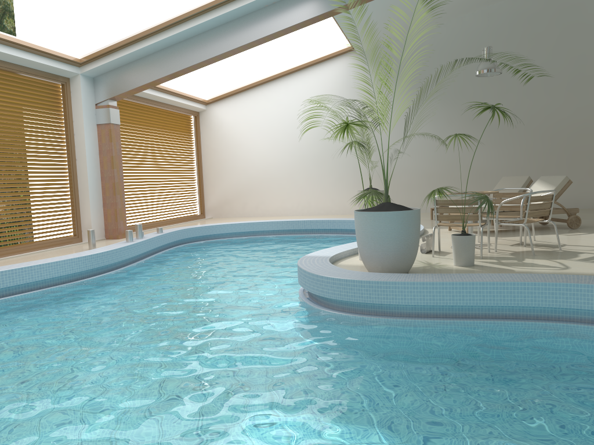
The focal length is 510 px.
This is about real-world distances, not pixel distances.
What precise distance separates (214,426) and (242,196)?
39.2ft

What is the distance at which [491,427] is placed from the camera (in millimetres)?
2497

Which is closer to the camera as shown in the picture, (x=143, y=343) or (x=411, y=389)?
(x=411, y=389)

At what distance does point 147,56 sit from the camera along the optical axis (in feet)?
30.6

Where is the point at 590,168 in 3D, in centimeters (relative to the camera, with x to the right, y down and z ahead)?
(689, -127, 1209)

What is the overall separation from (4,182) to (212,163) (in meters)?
6.77

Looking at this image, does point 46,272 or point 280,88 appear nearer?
point 46,272

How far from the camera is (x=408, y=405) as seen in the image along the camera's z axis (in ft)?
9.08

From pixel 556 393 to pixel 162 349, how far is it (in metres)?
2.68

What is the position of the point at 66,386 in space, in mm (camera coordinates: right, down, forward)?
(-1452, 1039, 3249)

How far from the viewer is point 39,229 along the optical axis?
889cm

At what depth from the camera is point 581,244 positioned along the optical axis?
6.59 meters

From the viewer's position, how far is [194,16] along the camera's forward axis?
8572 mm

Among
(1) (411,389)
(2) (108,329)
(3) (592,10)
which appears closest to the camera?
(1) (411,389)

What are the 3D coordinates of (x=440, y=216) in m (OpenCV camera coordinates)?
(1.71, -0.07, 6.11)

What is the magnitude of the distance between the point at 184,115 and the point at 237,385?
1207 cm

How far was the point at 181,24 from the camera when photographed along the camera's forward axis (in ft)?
28.5

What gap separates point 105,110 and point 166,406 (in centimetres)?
796

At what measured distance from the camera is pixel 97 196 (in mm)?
9681

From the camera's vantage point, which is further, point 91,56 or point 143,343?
point 91,56

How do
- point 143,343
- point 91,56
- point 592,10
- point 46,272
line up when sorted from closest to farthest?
1. point 143,343
2. point 46,272
3. point 91,56
4. point 592,10

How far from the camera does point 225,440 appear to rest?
248 cm

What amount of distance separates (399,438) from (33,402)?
6.97 feet
